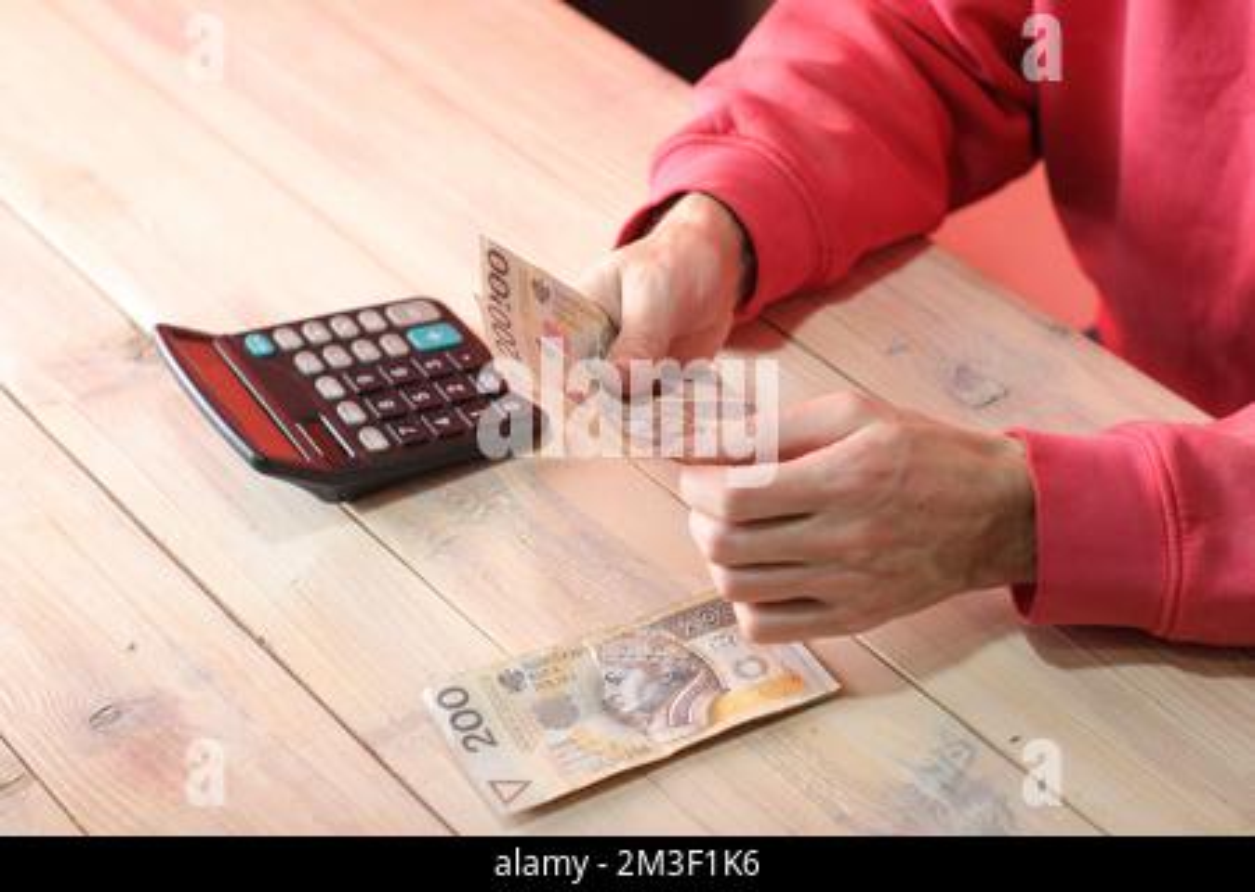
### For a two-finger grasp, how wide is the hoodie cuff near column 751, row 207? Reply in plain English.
Looks like 8.3 cm.

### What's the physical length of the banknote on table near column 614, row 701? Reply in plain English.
Roughly 13.3 cm.

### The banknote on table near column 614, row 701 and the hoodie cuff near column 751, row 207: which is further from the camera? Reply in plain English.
I'd go with the hoodie cuff.

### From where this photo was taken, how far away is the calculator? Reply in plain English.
About 115.9 cm.

